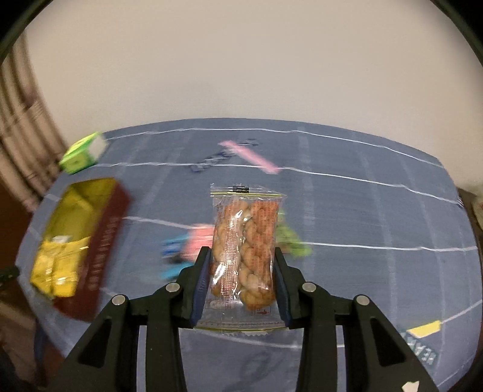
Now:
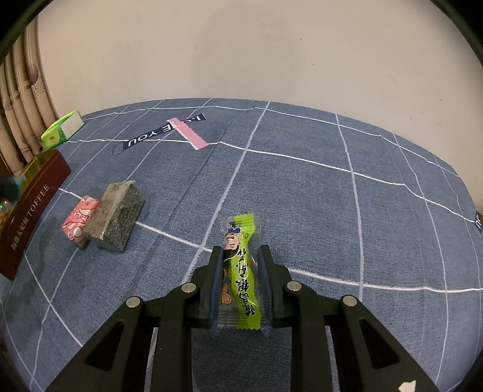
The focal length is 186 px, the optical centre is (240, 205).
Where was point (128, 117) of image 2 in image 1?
[169, 138]
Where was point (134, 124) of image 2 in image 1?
[188, 147]
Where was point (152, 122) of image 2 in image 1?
[207, 144]
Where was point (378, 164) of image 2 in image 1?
[386, 172]
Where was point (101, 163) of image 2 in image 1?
[175, 189]
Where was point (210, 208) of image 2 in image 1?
[304, 219]
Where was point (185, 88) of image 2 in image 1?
[221, 108]
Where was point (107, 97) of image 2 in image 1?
[126, 116]
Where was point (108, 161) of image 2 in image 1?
[184, 187]
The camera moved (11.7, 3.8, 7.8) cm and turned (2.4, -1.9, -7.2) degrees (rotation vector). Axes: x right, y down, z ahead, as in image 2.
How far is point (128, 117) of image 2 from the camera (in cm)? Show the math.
In image 1: (169, 138)
Lens distortion: too large to triangulate
Depth by eye ≈ 32.6 cm
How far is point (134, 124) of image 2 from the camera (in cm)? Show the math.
In image 1: (188, 147)
Lens distortion: too large to triangulate
Depth by eye ≈ 29.2 cm
